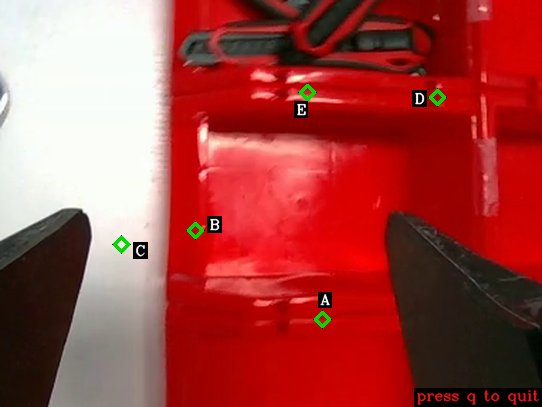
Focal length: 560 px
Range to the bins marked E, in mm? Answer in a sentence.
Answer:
From the lens, the bins marked E is about 294 mm away.
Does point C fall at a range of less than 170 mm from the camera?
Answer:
No
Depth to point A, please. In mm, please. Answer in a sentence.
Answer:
The distance between the lens and point A is 296 mm.
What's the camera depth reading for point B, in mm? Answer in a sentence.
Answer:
Measured from the camera, point B is 312 mm away.
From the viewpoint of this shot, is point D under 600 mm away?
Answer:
Yes
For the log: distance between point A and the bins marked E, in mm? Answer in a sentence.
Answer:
The Euclidean distance from point A to the bins marked E measures 119 mm.
